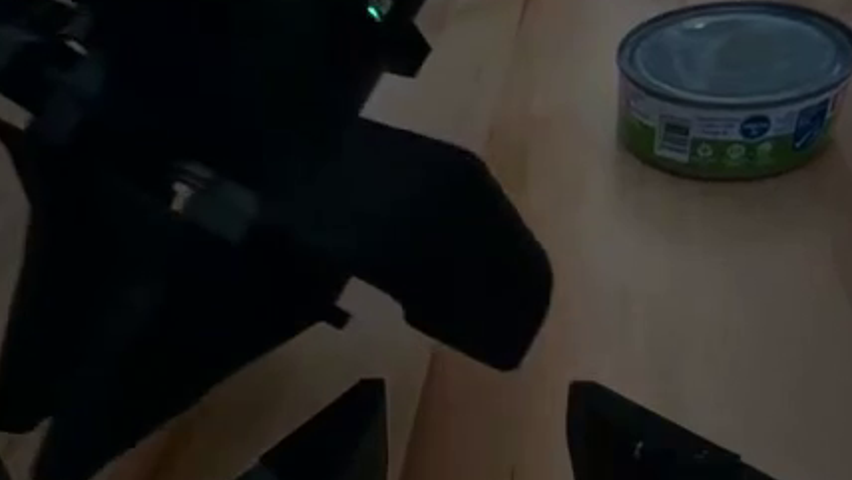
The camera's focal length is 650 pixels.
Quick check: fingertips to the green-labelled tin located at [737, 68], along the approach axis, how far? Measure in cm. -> 15.6 centimeters.
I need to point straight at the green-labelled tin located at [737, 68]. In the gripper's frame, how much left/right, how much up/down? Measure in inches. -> Right by 4.1 inches, up by 2.2 inches.
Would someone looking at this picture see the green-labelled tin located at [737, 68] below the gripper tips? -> No.
